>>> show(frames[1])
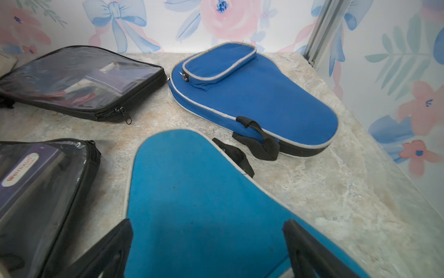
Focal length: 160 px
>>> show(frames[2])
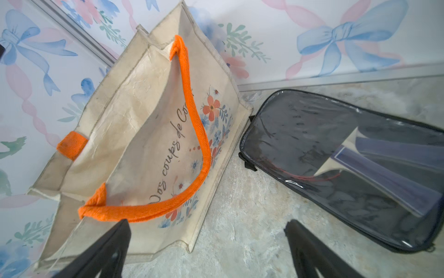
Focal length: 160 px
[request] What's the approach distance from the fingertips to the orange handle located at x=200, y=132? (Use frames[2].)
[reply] Around 14.1 centimetres to go.
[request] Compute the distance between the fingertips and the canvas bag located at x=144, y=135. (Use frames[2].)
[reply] I estimate 11.6 centimetres.
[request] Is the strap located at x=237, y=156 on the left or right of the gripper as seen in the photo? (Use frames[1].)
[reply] Right, as far as I can tell.
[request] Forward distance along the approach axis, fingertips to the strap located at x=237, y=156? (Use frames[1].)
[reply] 10.6 centimetres.
